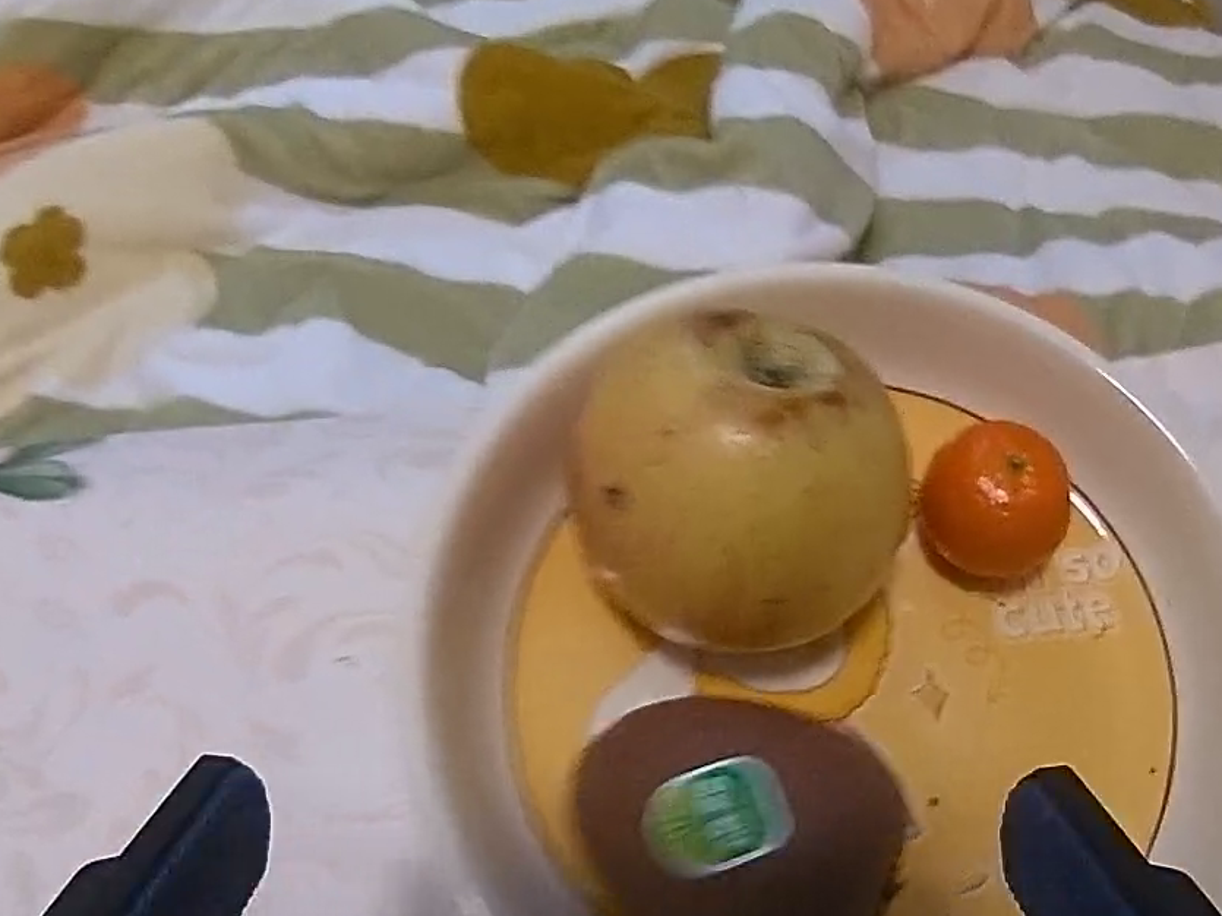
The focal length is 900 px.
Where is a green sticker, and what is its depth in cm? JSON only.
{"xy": [742, 856], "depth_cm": 14.0}
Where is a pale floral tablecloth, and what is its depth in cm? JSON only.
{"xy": [237, 615], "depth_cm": 21.1}
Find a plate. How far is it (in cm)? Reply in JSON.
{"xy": [1036, 716], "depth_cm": 19.7}
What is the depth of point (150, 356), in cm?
48.6
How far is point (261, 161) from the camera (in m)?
0.528
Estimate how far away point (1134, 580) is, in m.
0.213
